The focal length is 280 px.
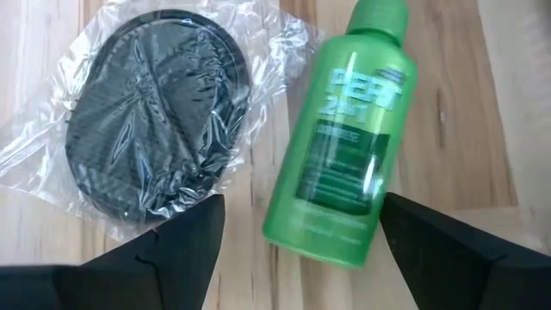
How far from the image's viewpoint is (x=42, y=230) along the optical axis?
4.88 inches

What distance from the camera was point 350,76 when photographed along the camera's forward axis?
10.0 cm

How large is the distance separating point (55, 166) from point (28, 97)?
0.038 m

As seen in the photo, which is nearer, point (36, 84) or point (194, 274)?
point (194, 274)

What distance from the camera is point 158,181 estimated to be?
116 millimetres

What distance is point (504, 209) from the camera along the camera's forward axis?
0.362 feet

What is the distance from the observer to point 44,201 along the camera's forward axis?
0.126m

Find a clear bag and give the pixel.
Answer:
[155, 129]

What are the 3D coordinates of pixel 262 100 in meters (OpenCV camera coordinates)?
(-0.009, -0.025, 0.125)

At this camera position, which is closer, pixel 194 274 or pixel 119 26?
pixel 194 274

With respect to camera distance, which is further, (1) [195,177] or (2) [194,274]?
(1) [195,177]

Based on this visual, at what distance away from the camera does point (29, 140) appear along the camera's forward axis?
0.131m

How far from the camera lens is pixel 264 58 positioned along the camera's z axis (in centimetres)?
12.7

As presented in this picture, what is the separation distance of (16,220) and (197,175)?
0.286 ft

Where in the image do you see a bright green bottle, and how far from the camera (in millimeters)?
(345, 164), 94 millimeters

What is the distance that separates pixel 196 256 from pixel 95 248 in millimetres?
73

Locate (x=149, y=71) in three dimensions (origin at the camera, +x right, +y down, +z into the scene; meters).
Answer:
(-0.059, -0.037, 0.124)

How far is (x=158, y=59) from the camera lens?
124 mm

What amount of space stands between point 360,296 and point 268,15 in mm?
129
